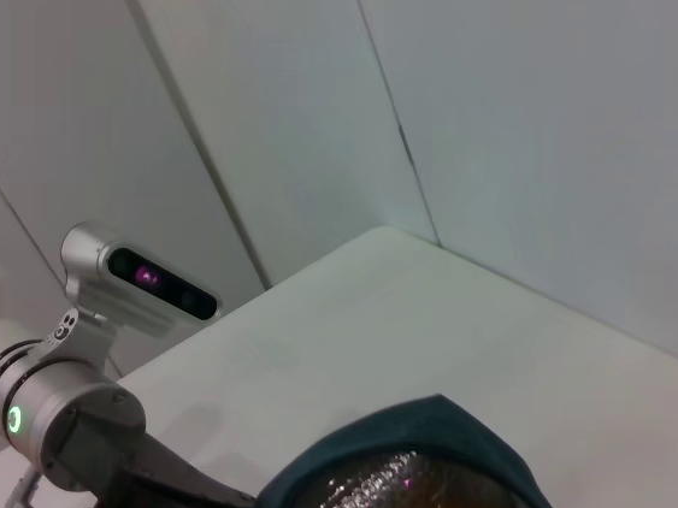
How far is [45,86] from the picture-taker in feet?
4.344

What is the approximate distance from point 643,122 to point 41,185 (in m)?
1.192

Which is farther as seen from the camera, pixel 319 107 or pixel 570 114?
pixel 319 107

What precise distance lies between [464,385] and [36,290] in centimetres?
109.1

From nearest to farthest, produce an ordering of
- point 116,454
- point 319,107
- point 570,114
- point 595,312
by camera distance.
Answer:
point 116,454 → point 570,114 → point 595,312 → point 319,107

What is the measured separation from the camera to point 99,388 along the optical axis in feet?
1.449

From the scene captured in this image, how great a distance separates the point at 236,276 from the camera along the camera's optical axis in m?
1.591

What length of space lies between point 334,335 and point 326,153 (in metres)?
0.259

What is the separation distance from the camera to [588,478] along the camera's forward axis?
1.617ft

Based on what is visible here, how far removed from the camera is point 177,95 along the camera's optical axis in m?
1.407

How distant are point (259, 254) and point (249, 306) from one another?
67.1 centimetres

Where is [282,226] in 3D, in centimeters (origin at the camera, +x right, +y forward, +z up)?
(-9.6, 124.3, 4.6)

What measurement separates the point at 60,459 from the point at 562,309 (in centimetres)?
42.7

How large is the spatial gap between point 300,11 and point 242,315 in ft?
1.100

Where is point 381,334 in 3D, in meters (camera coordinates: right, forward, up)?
(0.041, 0.706, -0.078)

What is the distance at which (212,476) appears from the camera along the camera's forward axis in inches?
24.65

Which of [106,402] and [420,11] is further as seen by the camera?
[420,11]

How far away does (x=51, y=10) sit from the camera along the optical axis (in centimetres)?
128.4

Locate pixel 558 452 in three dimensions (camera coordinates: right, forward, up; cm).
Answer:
(15.6, 51.9, -14.1)

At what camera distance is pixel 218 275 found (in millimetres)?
1575

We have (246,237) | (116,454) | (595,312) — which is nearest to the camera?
(116,454)

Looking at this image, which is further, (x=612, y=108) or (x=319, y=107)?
(x=319, y=107)

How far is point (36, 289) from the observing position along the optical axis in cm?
144.9
